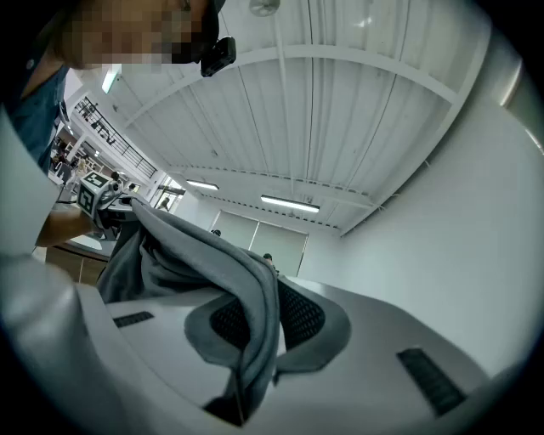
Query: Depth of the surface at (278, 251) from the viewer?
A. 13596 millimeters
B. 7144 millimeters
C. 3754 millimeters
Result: C
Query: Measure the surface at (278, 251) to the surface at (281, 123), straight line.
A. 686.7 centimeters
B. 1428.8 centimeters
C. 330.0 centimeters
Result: C
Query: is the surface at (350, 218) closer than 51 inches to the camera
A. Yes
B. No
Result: B
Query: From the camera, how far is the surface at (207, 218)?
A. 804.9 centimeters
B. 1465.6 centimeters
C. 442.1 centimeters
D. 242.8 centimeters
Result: C
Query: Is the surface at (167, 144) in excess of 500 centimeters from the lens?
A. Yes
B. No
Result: B
